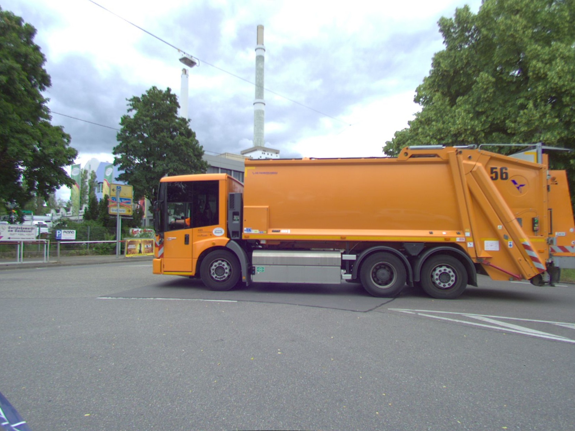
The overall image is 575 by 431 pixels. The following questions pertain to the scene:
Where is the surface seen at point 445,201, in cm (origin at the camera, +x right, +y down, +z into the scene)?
(349, -31, 811)

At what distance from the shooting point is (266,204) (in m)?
10.5

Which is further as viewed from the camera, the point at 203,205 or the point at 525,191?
the point at 203,205

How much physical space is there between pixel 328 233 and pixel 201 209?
436 centimetres

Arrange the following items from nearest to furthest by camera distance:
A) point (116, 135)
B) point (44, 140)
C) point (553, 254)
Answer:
point (553, 254) → point (44, 140) → point (116, 135)

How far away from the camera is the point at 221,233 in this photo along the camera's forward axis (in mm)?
8714

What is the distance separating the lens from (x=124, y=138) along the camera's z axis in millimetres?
23520

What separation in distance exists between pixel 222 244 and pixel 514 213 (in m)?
6.52

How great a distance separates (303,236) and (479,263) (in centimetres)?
385

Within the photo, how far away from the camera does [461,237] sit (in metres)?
7.99

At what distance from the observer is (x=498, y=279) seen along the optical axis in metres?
7.89

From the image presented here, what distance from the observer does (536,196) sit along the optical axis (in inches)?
313

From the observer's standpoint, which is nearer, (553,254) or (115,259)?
(553,254)

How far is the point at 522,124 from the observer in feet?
45.5

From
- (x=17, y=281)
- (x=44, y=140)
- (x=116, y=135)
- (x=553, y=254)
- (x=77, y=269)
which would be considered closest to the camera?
(x=553, y=254)

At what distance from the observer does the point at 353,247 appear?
856cm

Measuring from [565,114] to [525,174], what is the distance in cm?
830

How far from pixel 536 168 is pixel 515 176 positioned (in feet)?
1.53

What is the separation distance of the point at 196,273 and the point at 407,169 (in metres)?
5.55

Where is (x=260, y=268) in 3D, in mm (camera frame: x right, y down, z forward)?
(-644, 1224, 8515)

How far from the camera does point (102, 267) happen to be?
570 inches

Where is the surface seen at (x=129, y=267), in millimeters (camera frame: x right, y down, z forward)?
(-6273, 2003, 13977)
